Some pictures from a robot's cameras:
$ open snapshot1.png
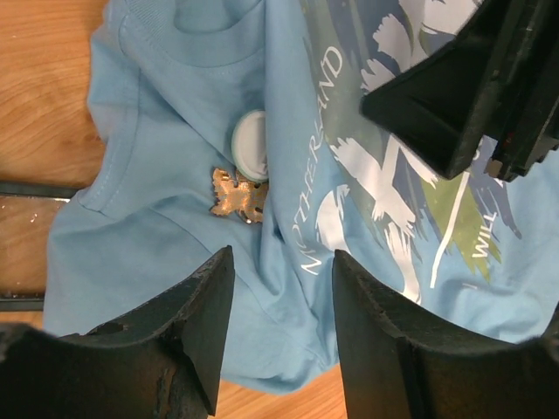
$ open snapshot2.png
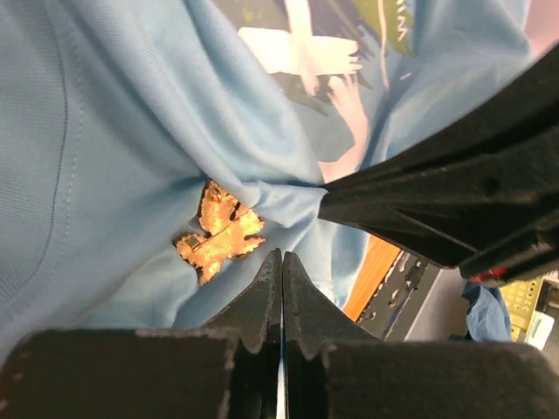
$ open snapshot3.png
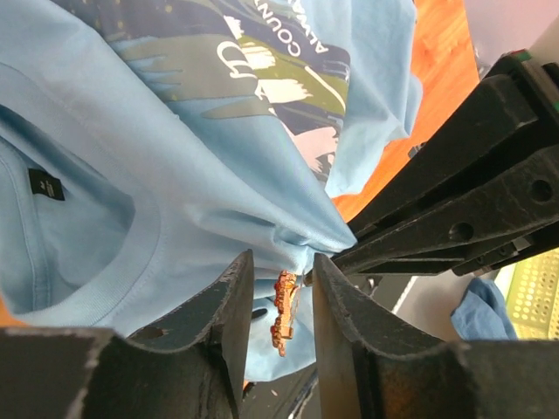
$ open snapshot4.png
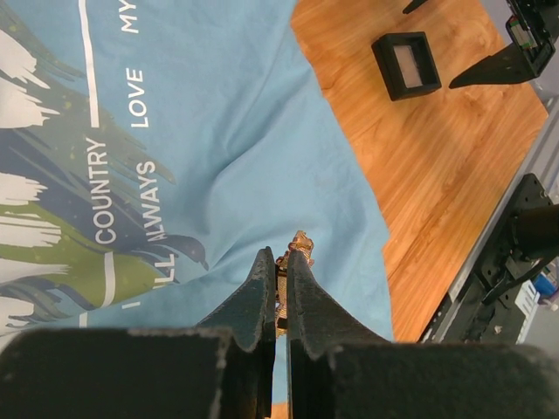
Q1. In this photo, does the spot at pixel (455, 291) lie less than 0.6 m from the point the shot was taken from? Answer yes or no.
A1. yes

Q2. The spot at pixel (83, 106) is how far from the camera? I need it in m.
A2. 0.256 m or so.

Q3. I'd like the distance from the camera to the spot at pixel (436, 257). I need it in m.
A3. Depth: 0.406 m.

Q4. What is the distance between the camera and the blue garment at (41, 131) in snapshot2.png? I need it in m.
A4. Maybe 0.109 m.

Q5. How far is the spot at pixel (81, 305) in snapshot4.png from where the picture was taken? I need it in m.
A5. The spot at pixel (81, 305) in snapshot4.png sits about 0.201 m away.

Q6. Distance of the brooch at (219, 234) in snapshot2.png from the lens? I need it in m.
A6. Maybe 0.161 m.

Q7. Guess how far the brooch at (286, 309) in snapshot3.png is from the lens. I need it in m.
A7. About 0.165 m.

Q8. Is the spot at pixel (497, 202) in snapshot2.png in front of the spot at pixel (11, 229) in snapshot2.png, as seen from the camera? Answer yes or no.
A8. no

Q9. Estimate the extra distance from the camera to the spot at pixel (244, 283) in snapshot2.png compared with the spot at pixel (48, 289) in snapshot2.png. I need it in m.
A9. Depth difference is 0.065 m.

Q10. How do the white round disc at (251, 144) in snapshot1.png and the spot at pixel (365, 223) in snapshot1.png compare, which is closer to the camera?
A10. That's the white round disc at (251, 144) in snapshot1.png.

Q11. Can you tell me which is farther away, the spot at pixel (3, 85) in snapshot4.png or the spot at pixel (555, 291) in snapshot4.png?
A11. The spot at pixel (555, 291) in snapshot4.png is deeper.

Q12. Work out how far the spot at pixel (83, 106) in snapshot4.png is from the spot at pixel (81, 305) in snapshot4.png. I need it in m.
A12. Best guess: 0.135 m.

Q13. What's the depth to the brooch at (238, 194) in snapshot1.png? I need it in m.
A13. 0.236 m or so.

